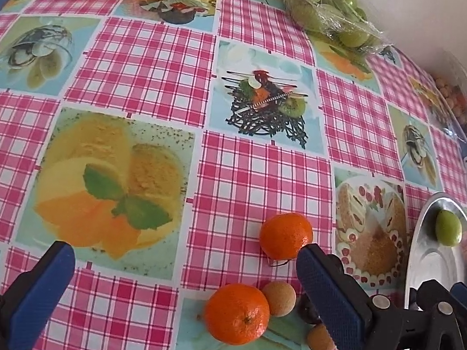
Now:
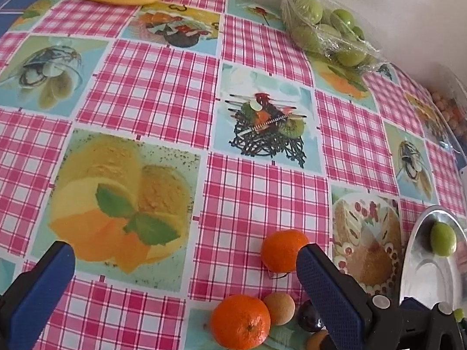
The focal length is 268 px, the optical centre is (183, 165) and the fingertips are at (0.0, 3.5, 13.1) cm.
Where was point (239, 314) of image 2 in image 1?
[235, 305]
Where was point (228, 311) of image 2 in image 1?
[224, 301]
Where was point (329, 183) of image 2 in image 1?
[332, 165]
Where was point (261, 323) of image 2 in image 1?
[259, 315]
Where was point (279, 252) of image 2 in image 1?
[280, 238]
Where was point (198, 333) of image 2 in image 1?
[192, 325]
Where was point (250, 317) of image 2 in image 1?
[247, 308]
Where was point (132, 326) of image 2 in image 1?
[121, 317]
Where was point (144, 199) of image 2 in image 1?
[134, 180]
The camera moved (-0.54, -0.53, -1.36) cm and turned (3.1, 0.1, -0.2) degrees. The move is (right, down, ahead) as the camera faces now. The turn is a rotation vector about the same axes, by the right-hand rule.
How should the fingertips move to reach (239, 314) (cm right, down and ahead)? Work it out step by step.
Same point in image 1: (235, 305)
Lens distortion: too large to triangulate
Depth ≈ 14.3 cm
Right of the camera ≈ 3.4 cm
Down from the camera ≈ 9.1 cm
Offset = (right, down, depth) − fingertips = (3.4, 9.1, 14.3) − (0.0, 3.5, 13.1) = (3.4, 5.6, 1.2) cm
Between the fingers? no
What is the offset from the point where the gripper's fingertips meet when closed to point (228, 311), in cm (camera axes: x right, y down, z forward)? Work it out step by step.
Same point in image 1: (224, 301)
Lens distortion: too large to triangulate
Depth ≈ 14.6 cm
Right of the camera ≈ 2.8 cm
Down from the camera ≈ 9.0 cm
Offset = (right, down, depth) − fingertips = (2.8, 9.0, 14.6) − (0.0, 3.5, 13.1) = (2.8, 5.5, 1.5) cm
Between the fingers? no
